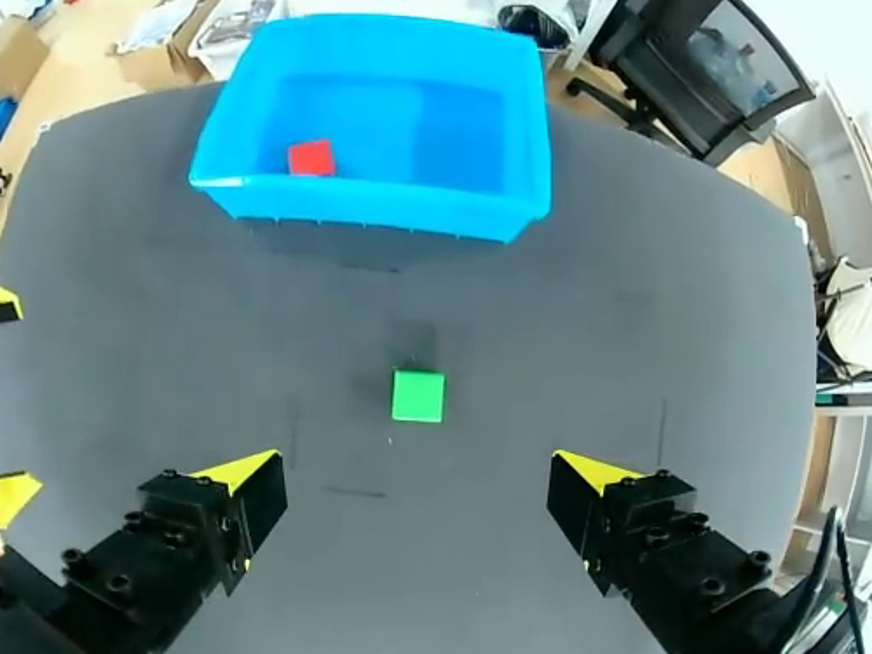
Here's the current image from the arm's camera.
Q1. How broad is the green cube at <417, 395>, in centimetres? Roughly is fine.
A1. 3 cm

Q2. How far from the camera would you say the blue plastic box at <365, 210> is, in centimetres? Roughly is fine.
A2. 23 cm

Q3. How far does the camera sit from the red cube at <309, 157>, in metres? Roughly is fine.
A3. 0.23 m

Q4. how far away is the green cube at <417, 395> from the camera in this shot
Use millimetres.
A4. 218 mm

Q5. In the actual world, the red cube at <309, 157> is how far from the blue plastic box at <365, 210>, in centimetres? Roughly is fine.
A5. 6 cm

